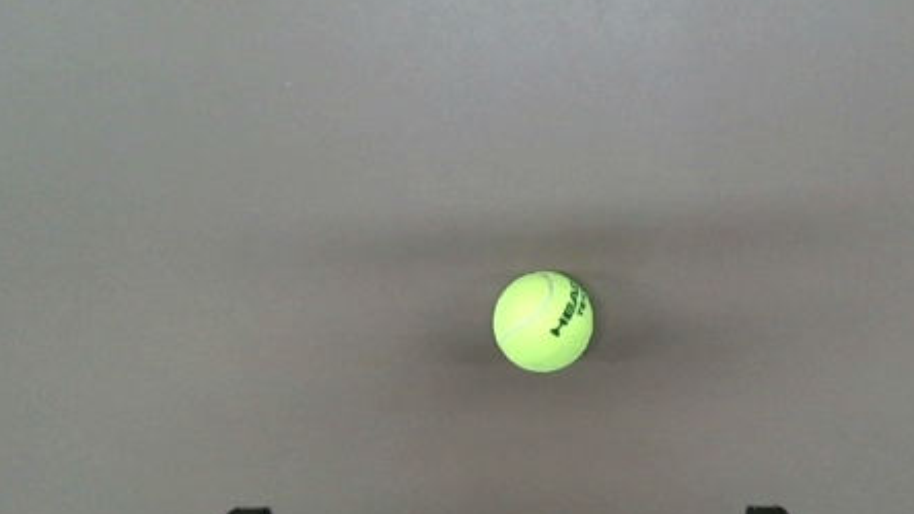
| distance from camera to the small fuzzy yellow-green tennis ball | 481 millimeters |
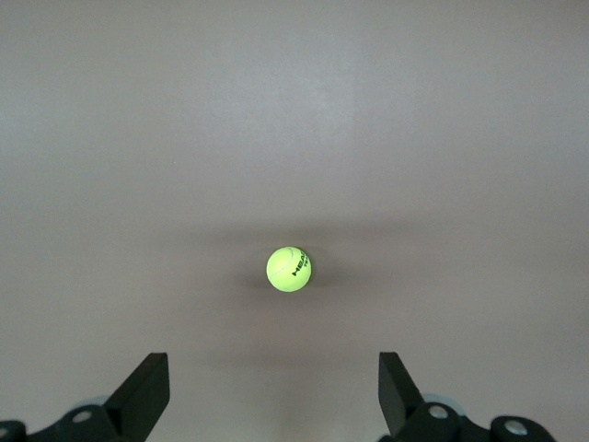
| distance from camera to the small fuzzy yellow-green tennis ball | 481 millimeters |
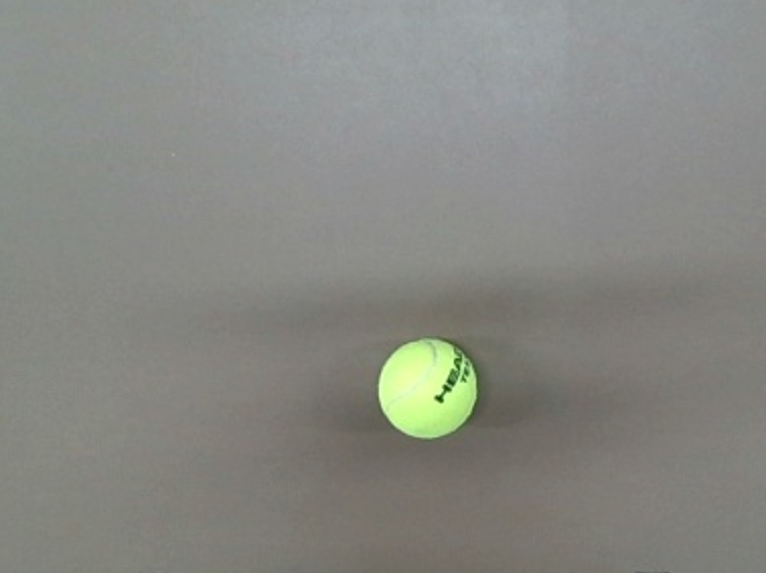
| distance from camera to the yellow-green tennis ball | 477 millimeters |
